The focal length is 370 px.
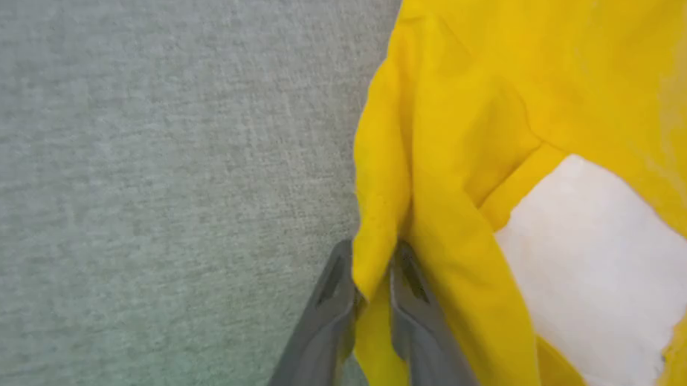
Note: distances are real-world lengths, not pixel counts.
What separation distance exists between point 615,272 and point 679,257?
0.02 metres

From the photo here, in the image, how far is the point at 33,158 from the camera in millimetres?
99

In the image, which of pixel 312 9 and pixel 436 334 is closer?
pixel 436 334

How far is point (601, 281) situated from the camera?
94 mm

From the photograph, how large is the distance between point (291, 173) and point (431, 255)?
4.4cm

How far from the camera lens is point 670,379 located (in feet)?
0.30

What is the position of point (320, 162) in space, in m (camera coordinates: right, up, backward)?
(-0.006, 0.008, -0.104)

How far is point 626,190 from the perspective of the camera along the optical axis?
0.10m

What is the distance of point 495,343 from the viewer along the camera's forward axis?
0.08 metres

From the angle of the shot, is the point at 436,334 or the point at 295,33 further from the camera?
the point at 295,33

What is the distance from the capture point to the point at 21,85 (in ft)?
0.34

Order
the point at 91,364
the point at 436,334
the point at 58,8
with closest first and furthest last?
the point at 436,334
the point at 91,364
the point at 58,8

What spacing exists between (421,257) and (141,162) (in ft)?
0.25

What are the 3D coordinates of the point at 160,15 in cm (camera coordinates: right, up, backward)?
(-5.3, 5.1, -11.2)

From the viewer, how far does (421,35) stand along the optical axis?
0.10 m

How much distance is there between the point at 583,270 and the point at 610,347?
0.069 ft

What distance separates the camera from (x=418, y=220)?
0.302 feet

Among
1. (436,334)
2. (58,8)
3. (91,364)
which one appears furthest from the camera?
(58,8)

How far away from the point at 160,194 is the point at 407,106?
0.07 meters

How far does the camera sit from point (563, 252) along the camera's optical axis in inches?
3.77

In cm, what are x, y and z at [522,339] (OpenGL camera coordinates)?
(3.9, -3.3, -7.7)

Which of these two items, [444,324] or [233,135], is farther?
[233,135]

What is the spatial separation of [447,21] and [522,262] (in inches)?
2.92
